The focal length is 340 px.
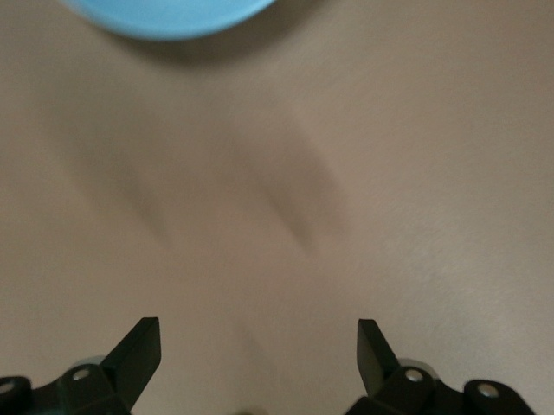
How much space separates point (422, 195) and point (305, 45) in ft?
0.369

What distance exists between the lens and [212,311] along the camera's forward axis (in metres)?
0.235

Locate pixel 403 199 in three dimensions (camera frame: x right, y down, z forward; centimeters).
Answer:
(7.5, -0.7, 20.4)

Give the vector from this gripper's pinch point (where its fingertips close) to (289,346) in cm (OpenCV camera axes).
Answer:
(1.7, 3.2, 6.9)

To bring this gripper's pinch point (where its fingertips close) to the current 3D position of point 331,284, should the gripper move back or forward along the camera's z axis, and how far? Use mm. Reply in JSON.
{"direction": "forward", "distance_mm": 56}

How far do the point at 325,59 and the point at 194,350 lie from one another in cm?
21.5

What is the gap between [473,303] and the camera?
0.212 m

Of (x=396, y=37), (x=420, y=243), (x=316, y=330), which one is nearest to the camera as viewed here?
(x=396, y=37)

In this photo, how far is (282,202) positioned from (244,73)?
0.267 feet

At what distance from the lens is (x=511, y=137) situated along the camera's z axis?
18.9 centimetres

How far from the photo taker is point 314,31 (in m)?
0.190

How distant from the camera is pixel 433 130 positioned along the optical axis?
19.4 cm

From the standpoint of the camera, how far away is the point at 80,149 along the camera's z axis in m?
0.221

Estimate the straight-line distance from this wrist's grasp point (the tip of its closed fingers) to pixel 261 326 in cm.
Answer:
7.1

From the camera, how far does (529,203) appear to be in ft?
0.641

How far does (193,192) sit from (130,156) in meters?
0.048

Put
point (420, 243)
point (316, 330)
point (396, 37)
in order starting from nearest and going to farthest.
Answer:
point (396, 37)
point (420, 243)
point (316, 330)

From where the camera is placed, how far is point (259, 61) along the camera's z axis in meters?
0.196

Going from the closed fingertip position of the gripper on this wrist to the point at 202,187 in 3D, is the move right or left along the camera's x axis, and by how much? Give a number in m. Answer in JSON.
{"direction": "left", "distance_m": 0.040}

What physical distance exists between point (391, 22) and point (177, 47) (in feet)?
0.409

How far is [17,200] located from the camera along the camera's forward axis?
23.4cm

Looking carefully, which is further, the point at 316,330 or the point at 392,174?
the point at 316,330

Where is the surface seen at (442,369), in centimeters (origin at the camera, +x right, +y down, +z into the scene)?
(11.0, 10.7, 22.4)

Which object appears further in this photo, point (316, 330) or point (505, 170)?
point (316, 330)

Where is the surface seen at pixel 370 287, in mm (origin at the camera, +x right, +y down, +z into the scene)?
(59, 50, 218)

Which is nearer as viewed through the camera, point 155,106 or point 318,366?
point 155,106
